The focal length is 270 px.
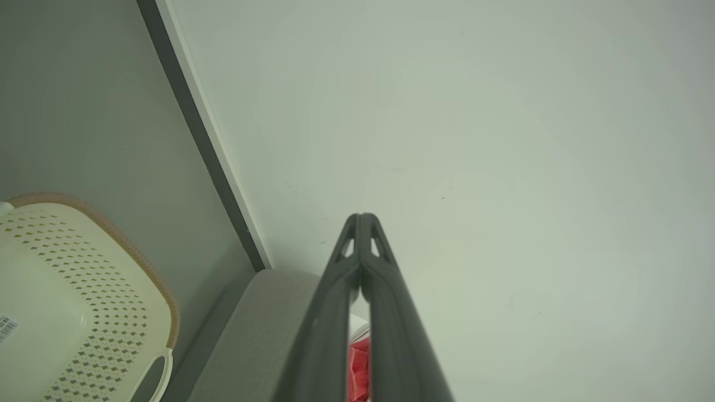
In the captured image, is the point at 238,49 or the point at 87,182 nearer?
the point at 87,182

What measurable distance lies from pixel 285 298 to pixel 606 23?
0.779m

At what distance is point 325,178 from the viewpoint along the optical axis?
64.8cm

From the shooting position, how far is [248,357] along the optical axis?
21.86 inches

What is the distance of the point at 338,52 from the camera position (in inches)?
19.79

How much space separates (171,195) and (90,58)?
0.281m

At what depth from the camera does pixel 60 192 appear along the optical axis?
0.380 meters

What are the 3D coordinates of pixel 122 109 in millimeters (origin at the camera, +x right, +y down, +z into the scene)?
(-442, -193, 481)

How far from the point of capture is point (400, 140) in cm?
55.4

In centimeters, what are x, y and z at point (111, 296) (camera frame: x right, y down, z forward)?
(-35.9, 12.2, 37.4)

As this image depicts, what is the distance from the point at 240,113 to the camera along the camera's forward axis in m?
0.571

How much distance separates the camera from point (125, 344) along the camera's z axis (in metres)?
0.397

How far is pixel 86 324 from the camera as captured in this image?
0.384 meters

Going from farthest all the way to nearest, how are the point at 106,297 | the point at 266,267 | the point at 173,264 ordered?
the point at 266,267 → the point at 173,264 → the point at 106,297

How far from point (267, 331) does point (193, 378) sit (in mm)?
168

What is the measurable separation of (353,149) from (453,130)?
21.6cm

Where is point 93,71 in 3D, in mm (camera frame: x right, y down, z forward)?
(-452, -241, 429)

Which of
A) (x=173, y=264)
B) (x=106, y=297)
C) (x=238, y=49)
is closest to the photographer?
(x=106, y=297)

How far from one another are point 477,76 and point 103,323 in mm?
696

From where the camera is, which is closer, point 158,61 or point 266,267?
point 158,61

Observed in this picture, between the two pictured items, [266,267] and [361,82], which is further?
[266,267]

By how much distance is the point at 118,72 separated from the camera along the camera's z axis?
18.59 inches

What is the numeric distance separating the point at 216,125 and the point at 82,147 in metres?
0.236
